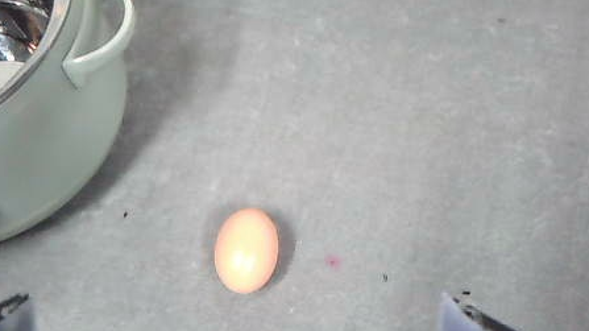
Straight-line range from the fingertips to the egg: 0.25m.
